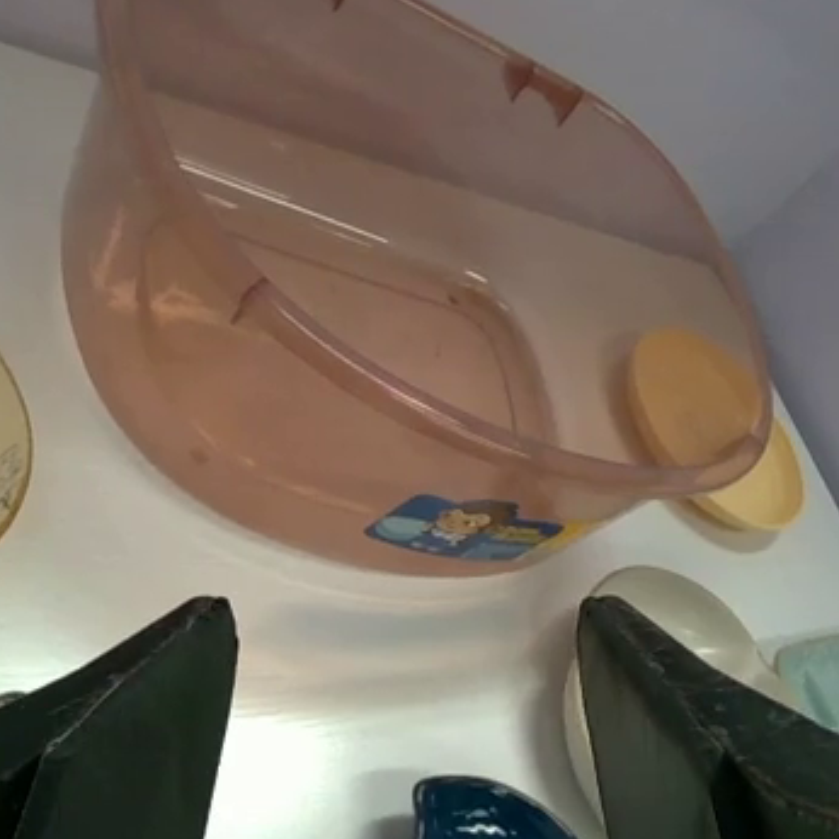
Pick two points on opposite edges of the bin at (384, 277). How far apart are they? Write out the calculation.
Physical size ≈ 34.1 cm
Edge pixels: (88, 128), (729, 482)
Apparent size = √((729 − 88)² + (482 − 128)²) = 732 px
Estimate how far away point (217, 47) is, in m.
0.54
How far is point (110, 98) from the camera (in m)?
0.37
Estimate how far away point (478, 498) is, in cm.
43.8
